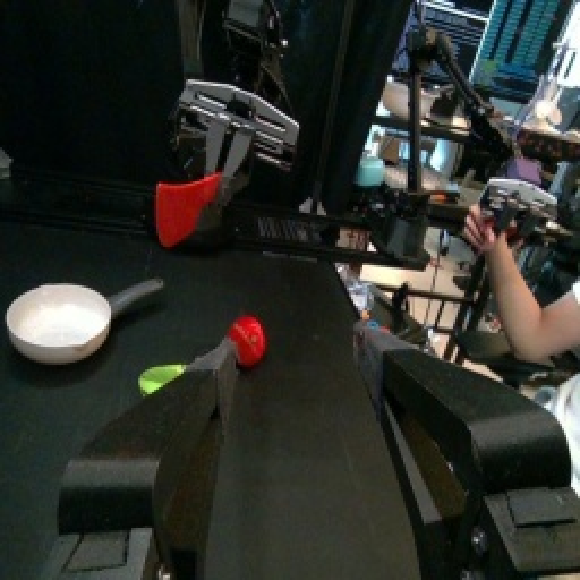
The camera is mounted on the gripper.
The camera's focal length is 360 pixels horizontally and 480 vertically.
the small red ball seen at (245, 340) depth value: 19 inches
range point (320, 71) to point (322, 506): 28 inches
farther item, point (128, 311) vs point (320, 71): point (320, 71)
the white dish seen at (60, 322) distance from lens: 18 inches
